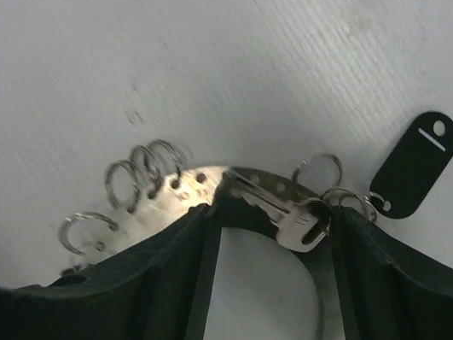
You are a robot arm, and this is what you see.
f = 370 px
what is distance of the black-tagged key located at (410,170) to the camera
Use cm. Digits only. 15.0
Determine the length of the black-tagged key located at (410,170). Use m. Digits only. 0.047
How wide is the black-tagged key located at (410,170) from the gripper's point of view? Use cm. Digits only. 2.1
